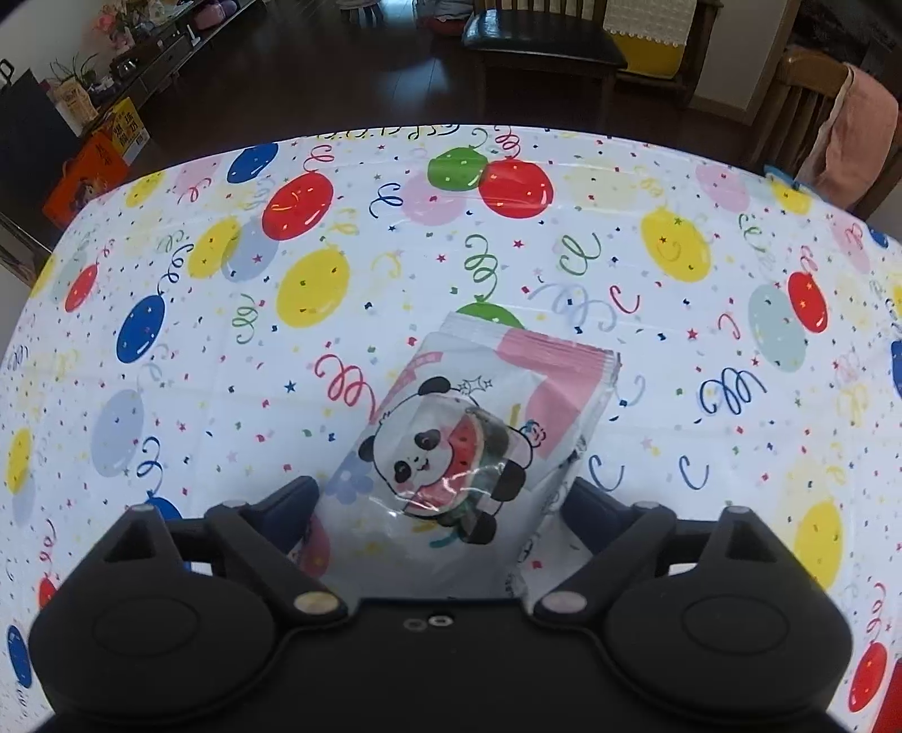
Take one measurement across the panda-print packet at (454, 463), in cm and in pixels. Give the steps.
True size ≈ 6.4 cm
Edge pixels: (370, 423), (548, 508)
Size in pixels = sqrt((548 - 370)^2 + (508 - 423)^2) = 197 px
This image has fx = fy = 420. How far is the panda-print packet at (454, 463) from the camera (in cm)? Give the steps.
Depth = focal length * true size / size in pixels = 420 * 6.4 / 197 = 13.6 cm
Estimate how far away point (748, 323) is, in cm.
16.7
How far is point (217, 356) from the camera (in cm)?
18.5
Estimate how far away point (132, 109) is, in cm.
132.7
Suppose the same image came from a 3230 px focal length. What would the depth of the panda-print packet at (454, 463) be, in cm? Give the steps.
Depth = focal length * true size / size in pixels = 3230 * 6.4 / 197 = 104.9 cm
